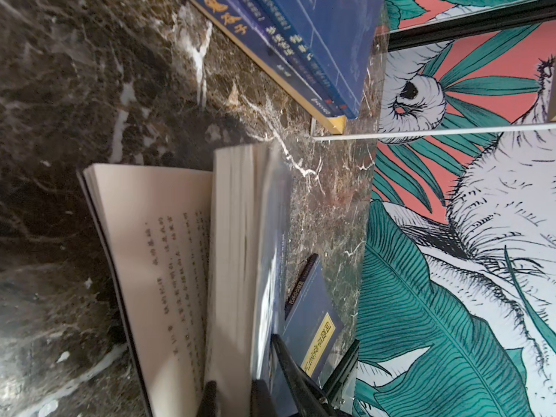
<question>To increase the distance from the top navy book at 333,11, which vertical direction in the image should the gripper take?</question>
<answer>down</answer>
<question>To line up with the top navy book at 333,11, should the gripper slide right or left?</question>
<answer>right</answer>
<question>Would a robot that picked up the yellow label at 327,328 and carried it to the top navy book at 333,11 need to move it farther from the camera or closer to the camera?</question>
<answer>closer</answer>
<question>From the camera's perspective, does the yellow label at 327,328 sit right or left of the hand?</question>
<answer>right</answer>
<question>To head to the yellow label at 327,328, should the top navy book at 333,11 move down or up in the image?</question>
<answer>down</answer>
